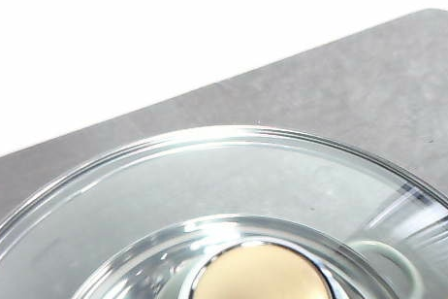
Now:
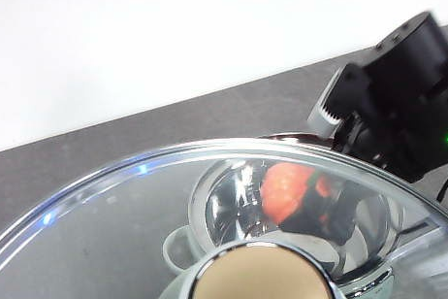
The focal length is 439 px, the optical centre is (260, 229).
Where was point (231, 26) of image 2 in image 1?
[113, 32]
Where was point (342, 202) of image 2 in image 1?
out of view
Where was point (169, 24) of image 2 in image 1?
[12, 33]
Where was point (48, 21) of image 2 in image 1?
out of view
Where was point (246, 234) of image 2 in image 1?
out of view
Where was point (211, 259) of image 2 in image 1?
moved
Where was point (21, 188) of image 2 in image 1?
out of view
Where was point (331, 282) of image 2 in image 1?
moved
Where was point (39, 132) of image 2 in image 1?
out of view
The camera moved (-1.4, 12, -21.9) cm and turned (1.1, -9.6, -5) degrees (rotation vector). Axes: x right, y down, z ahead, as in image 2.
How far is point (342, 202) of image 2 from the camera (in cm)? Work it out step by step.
Match in image 1: out of view, so can't triangulate
Estimated depth ≈ 21.1 cm
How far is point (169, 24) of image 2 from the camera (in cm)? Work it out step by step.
Match in image 1: (12, 33)
Lens distortion: small
With the camera's turn undone = (12, 33) rotated by (-1.1, 9.6, 5) degrees = (119, 40)
Parallax in x = 119 − 169 = -50 px
Pixels from centre = 119 − 260 = -141 px
Depth = (focal length × move right − pixels from centre × move ahead) / parallax = (439 × (-1.4) − (-141) × (-21.9)) / (-50) = (-614.6 − 3087.9) / (-50) = -3702.5 / (-50) = 74.0 cm
